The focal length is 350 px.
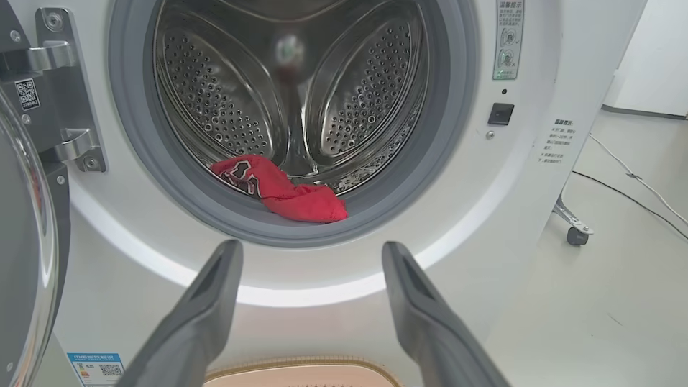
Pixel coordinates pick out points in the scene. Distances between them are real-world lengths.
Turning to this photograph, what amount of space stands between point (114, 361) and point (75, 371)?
6.0 cm

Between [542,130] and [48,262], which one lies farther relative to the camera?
[542,130]

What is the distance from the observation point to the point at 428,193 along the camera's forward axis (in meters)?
0.383

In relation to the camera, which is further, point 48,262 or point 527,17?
point 527,17

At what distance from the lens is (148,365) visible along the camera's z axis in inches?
2.44

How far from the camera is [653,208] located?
1379 mm

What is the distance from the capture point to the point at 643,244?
44.34 inches

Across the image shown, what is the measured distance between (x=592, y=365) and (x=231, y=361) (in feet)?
2.241

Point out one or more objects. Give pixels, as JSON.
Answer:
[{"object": "drum", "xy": [290, 85]}]

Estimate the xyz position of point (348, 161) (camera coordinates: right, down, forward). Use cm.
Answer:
(0.5, -3.7, 42.8)

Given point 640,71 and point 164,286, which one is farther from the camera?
point 640,71

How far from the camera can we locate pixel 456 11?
0.299 meters

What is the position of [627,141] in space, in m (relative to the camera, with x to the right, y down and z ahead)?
(1.701, -0.311, 2.188)

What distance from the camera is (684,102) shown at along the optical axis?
280.0 centimetres

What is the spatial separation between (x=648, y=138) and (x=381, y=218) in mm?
2751

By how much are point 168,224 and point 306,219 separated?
0.148 metres

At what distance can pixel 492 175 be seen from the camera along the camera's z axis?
15.04 inches

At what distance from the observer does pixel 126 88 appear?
285 millimetres
